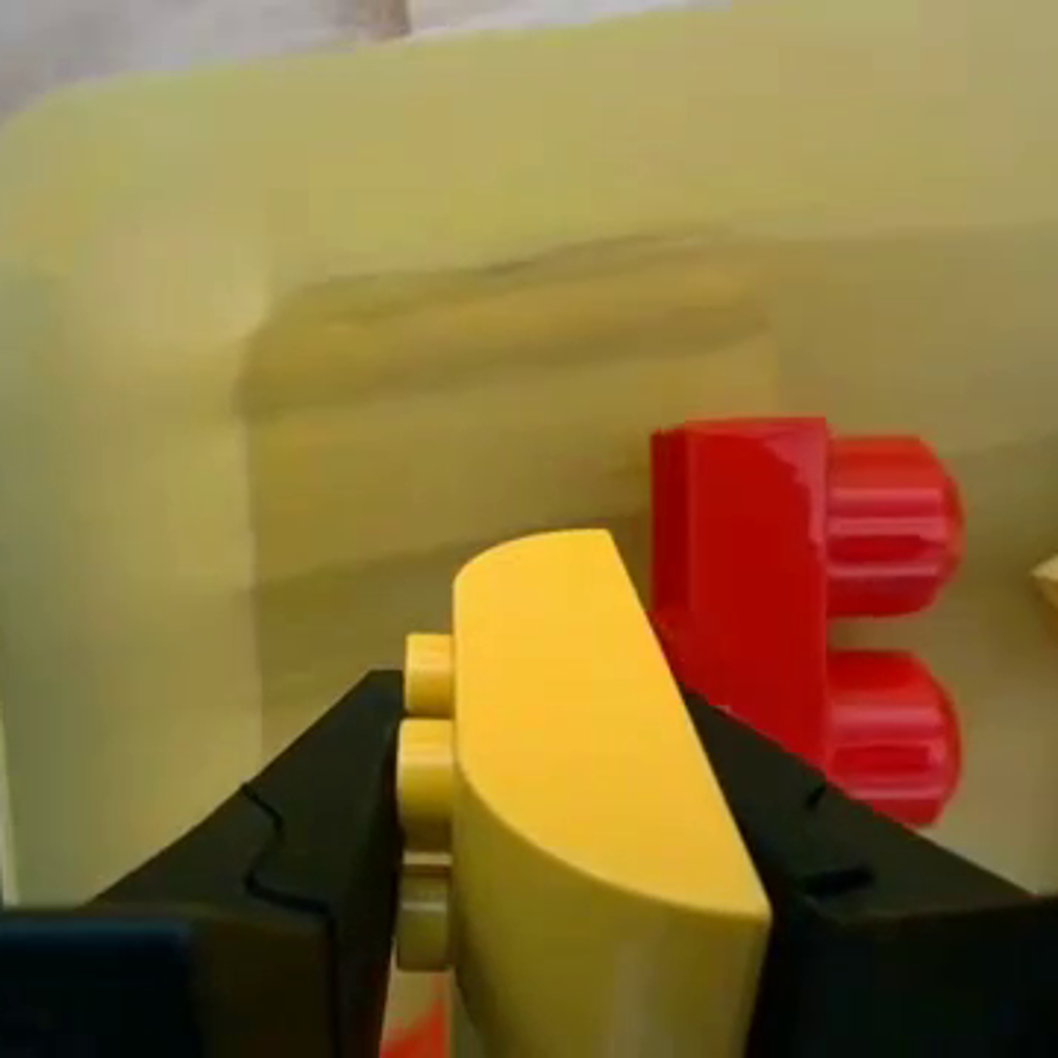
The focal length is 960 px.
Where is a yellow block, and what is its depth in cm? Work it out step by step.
Position in the image: (574, 739)
Endpoints: (398, 793), (724, 793)
Size in the image = 724 − 398 = 326 px
Physical size ≈ 2.6 cm
Depth = focal length × physical size ÷ size in the image = 960 × 2.6 ÷ 326 = 7.7 cm
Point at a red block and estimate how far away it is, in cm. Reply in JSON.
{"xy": [818, 603], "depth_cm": 12.6}
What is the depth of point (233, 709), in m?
0.180
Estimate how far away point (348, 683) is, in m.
0.174
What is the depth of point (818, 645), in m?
0.127
